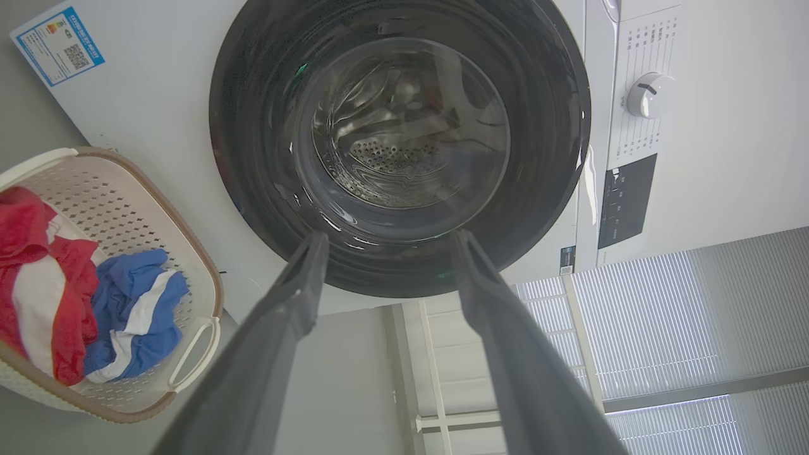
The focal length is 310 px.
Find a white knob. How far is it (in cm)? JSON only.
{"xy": [650, 93], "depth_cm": 39.1}
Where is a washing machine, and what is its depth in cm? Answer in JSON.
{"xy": [380, 122], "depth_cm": 46.1}
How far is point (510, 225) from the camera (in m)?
0.470
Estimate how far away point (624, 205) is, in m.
0.501
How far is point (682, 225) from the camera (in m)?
0.546
